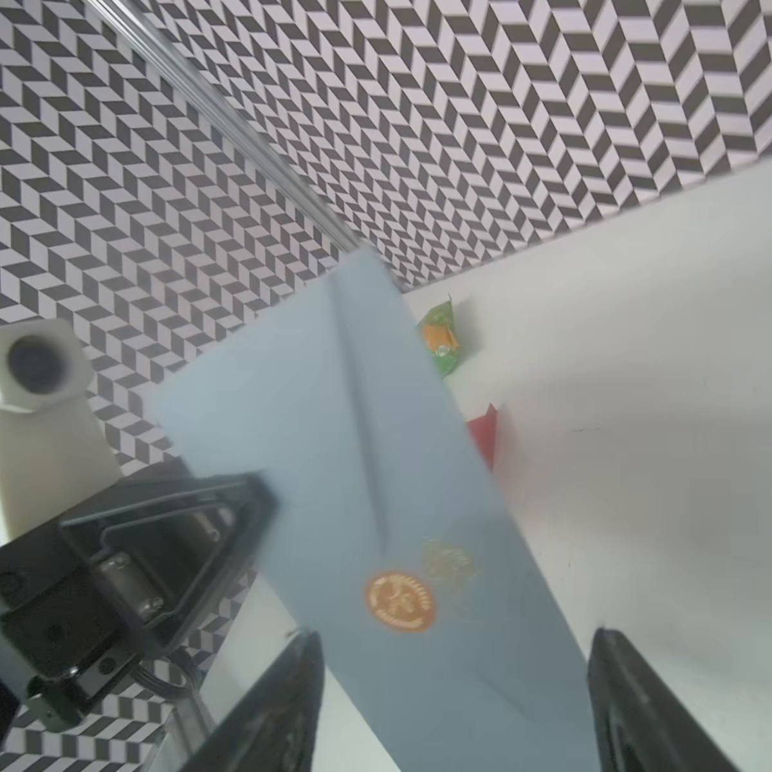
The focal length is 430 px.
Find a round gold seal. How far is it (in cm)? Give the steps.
Pixel: (399, 593)
Opposite edges: (366, 601), (434, 601)
Size in pixels = 434 - 366 = 68 px
True size ≈ 2.6 cm
Depth = focal length * true size / size in pixels = 430 * 2.6 / 68 = 16.4 cm
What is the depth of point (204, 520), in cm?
16.8
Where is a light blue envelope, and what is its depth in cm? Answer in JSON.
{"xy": [318, 400], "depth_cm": 14.1}
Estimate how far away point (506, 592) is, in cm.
14.5
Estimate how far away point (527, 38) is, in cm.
41.5
